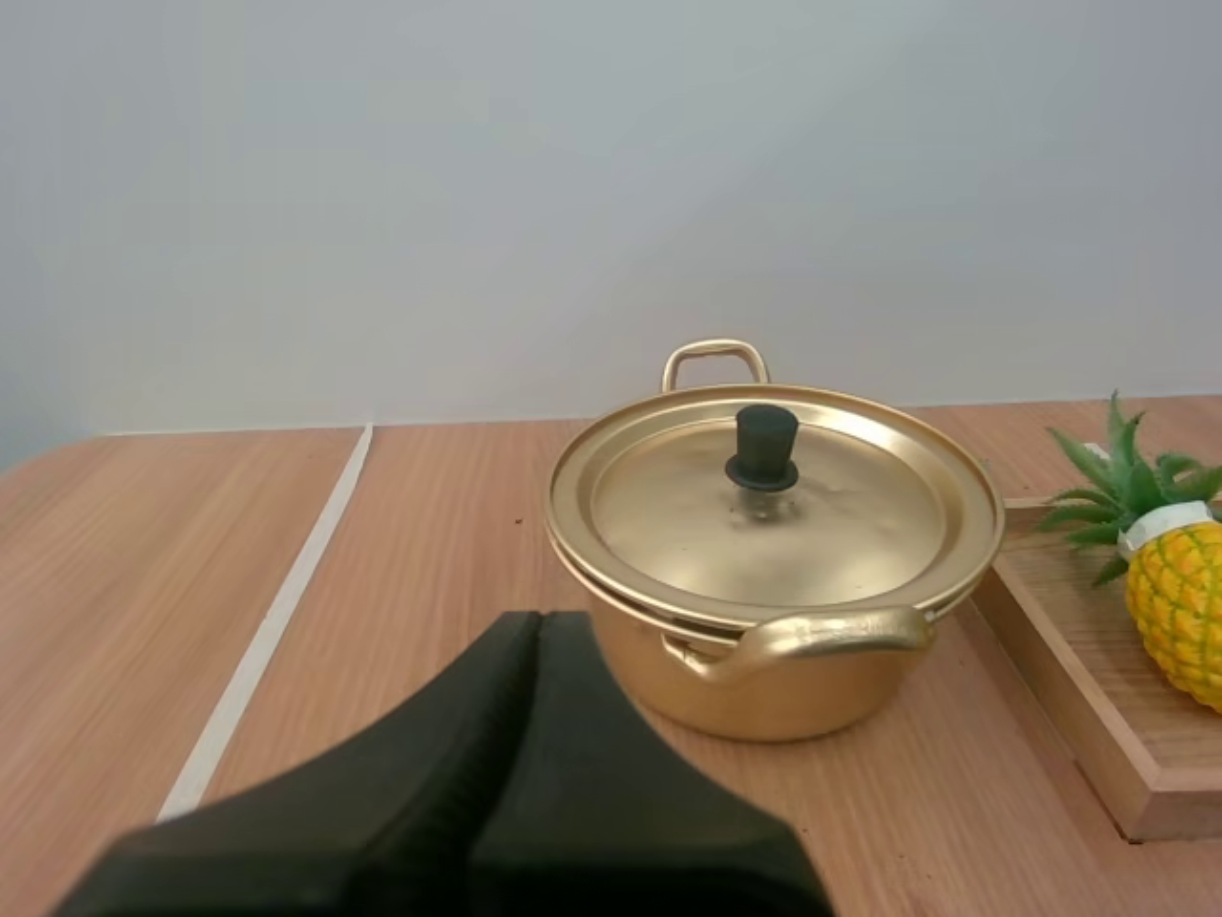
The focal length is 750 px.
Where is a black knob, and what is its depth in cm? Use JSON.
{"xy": [760, 467], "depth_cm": 27.7}
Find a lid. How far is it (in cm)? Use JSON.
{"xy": [736, 507], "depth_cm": 26.9}
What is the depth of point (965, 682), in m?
0.295
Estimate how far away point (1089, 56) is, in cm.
40.1
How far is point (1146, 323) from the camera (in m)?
0.484
